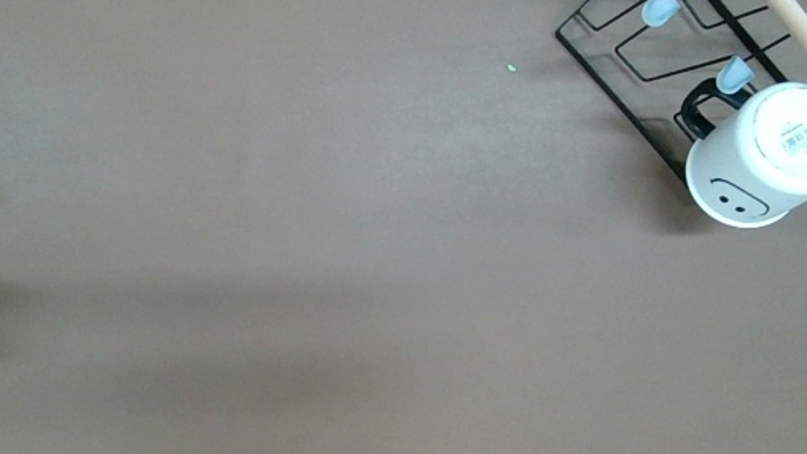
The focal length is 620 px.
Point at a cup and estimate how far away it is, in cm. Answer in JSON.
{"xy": [788, 147], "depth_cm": 43.9}
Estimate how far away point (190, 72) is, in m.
0.595
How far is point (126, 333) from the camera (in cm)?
63.2
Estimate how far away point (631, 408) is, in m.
0.635
